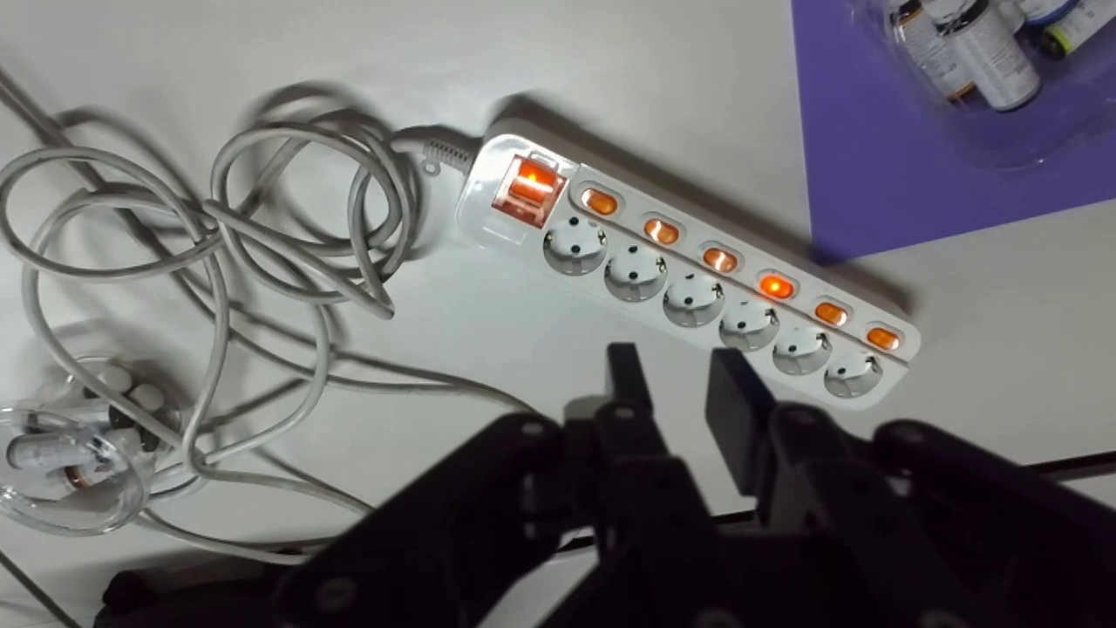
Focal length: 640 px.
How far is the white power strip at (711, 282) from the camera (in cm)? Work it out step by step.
Actual size ~ 31.2 cm
Opposite edges: (473, 168), (902, 374)
Size in pixels = sqrt((902 - 473)**2 + (374 - 168)**2) = 476 px
Depth = focal length * actual size / size in pixels = 640 * 31.2 / 476 = 41.9 cm
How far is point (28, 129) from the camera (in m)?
0.391
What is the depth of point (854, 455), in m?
0.112
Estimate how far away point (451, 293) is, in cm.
45.2
